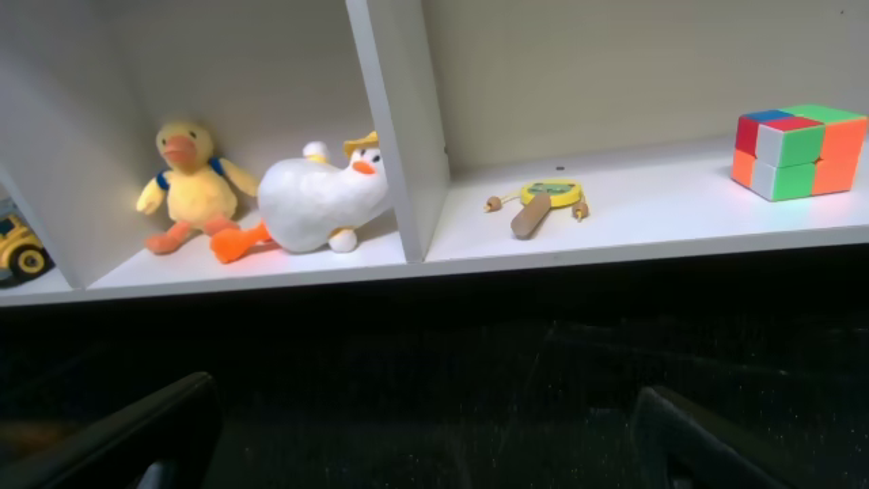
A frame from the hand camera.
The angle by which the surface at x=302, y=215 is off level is 88°.
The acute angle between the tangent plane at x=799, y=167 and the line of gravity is 2°.
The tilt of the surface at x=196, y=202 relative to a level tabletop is 74°.
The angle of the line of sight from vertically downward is 62°.
